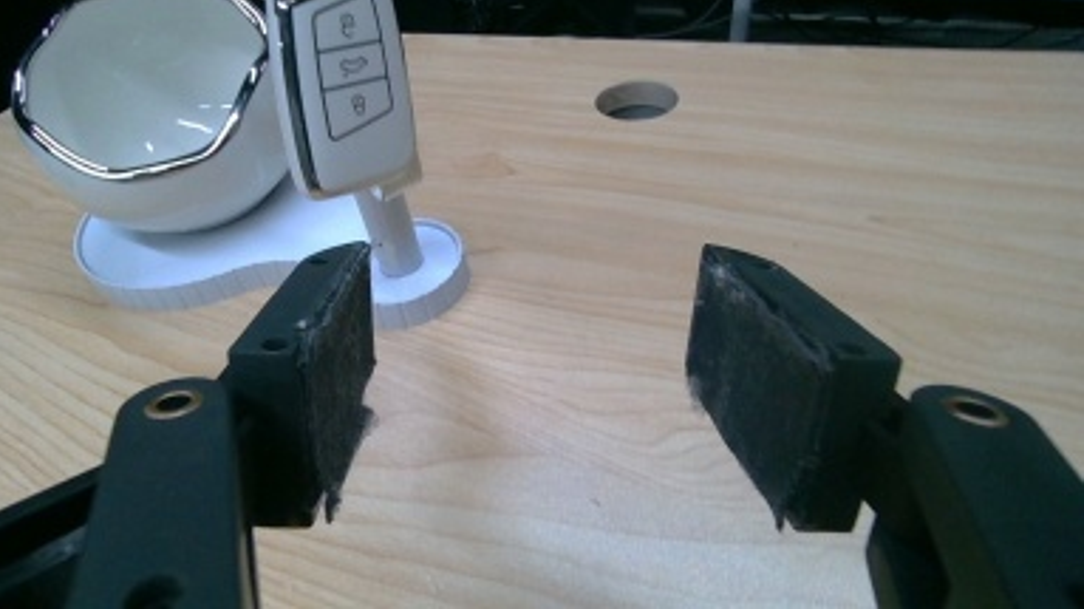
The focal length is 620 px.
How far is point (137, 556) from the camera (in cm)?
4.8
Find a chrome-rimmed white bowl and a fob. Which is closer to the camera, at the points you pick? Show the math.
Chrome-rimmed white bowl: pixel (140, 100), depth ≈ 34.0 cm
Fob: pixel (341, 77), depth ≈ 17.5 cm
Comparison: 17.5 < 34.0
Closer to the camera: fob
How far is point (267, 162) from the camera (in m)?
0.30
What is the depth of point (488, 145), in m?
0.37
